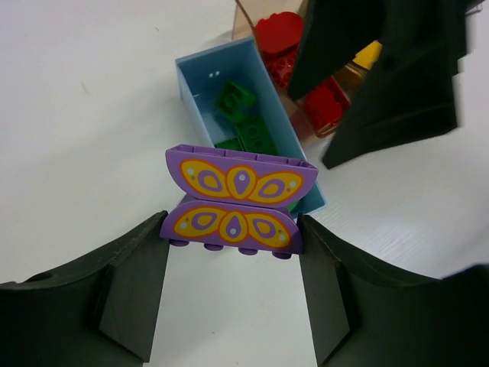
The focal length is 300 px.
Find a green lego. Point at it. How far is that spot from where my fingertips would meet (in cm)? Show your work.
Where the fingertips would meet: at (233, 221), depth ≈ 14.9 cm
Green lego: at (233, 99), depth ≈ 30.0 cm
Ahead = object depth - fingertip depth = 30.0 - 14.9 = 15.1 cm
Right of the fingertips ≈ -0.7 cm
Down from the fingertips ≈ -10.3 cm
Distance = √(ahead² + right² + down²) = √(15.1² + (-0.7)² + (-10.3)²) = 18.3 cm
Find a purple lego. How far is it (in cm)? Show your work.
Position in the image: (209, 173)
Opposite edges: (169, 169), (312, 187)
Size in the image = √((312 - 169)² + (187 - 169)²) = 144 px
Physical size ≈ 6.0 cm
Distance = focal length × physical size / size in the image = 300 × 6.0 / 144 = 12.5 cm
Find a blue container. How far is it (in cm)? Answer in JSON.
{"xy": [234, 61], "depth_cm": 28.9}
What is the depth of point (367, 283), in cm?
6.4
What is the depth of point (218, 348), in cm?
29.7
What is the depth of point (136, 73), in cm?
31.9
